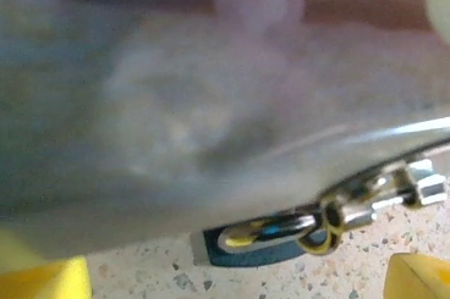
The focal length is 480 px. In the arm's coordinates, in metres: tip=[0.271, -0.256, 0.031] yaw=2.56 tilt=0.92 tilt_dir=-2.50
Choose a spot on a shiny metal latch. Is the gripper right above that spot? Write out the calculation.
Shiny metal latch: pixel (415, 180)
Spot straight below the gripper: (199, 279)
Error right in the picture ≈ -0.005 m, after correcting for the viewing angle (in raw pixels, the point is right of the landing spot)
Error up in the picture ≈ 0.008 m
Picture right, in the arm's axes = (cos(yaw), sin(yaw)) = (cos(2.56), sin(2.56)) = (-0.836, 0.549)
Picture up, in the arm's axes = (-sin(yaw), cos(yaw)) = (-0.549, -0.836)
Move = error right · picture right + error up · picture up = -0.005 · (-0.836, 0.549) + 0.008 · (-0.549, -0.836) = (0.000, -0.009) m
New position = tip + move = (0.271, -0.256) + (0.000, -0.009) = (0.271, -0.265) m
Distance to move = √(0.000² + (-0.009)²) = 0.009 m
Lined up (within 0.02 m)? 0.009 < 0.02, so yes
